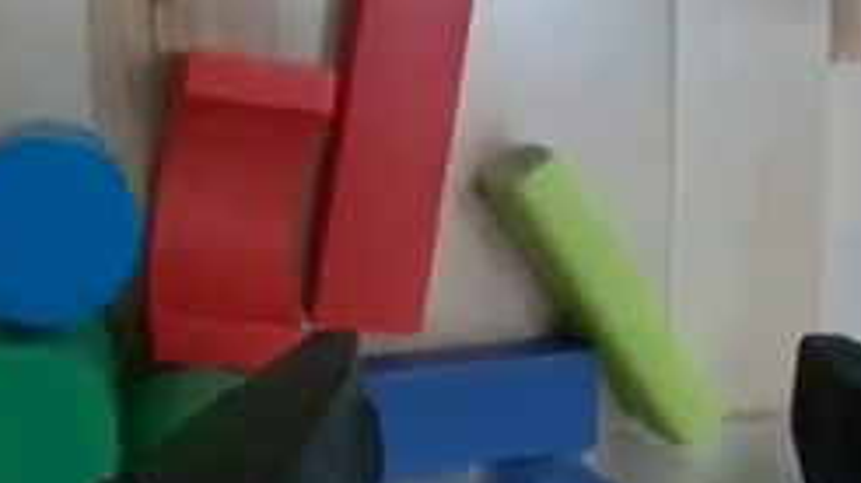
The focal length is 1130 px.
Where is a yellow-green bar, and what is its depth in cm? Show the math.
Position in the image: (607, 292)
Opposite edges: (508, 152), (699, 446)
Size in pixels = sqrt((699 - 508)**2 + (446 - 152)**2) = 351 px
Actual size ~ 8.0 cm
Distance from the camera = focal length * actual size / size in pixels = 1130 * 8.0 / 351 = 25.8 cm
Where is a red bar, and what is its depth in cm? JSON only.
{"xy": [393, 155], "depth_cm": 23.6}
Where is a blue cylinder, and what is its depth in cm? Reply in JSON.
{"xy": [40, 225], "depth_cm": 17.4}
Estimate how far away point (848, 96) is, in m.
0.288
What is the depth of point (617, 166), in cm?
27.0
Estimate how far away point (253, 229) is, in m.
0.223
